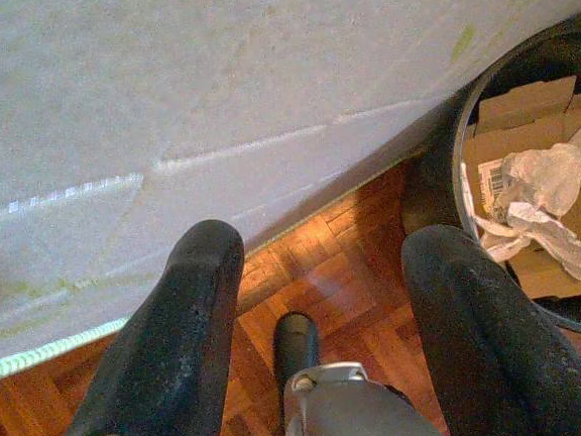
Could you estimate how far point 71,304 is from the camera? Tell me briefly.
Looks like 25.9 centimeters.

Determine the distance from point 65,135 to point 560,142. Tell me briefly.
Estimated: 55.0 centimeters.

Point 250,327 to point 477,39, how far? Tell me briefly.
Best guess: 50.4 centimeters.

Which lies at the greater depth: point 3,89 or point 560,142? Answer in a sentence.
Point 560,142 sits farther back.

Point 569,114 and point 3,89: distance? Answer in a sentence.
I'd say 56.6 centimeters.

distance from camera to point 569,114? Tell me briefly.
47.8 centimeters from the camera.

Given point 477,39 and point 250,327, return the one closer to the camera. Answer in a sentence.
Point 477,39 is in front.

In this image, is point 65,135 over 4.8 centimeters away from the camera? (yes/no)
Yes

